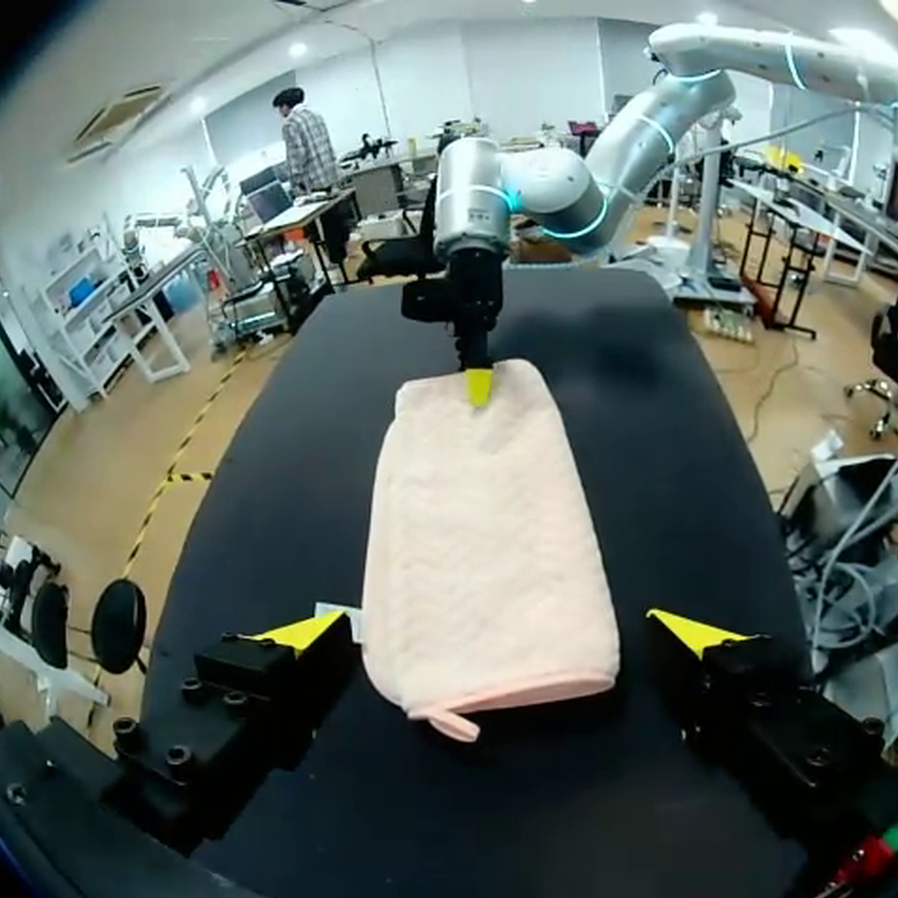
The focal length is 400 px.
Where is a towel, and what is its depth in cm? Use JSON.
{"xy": [484, 546], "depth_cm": 33.1}
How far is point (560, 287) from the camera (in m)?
0.637
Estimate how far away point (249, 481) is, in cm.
43.1
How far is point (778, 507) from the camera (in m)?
1.066
